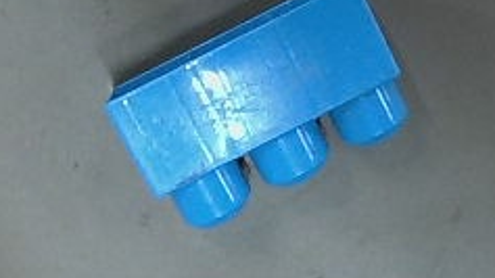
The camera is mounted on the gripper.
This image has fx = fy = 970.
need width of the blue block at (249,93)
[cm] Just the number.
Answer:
5.7
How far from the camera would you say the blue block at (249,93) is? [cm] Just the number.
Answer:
32.6
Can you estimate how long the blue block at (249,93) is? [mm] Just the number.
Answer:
92
